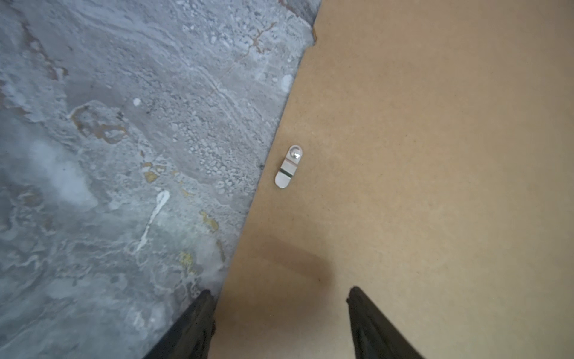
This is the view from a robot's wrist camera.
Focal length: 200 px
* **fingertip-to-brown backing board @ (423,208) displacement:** 8.6 cm to the right, 2.2 cm up and 3.9 cm forward.
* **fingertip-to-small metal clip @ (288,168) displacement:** 0.5 cm to the right, 4.7 cm up and 3.6 cm forward.
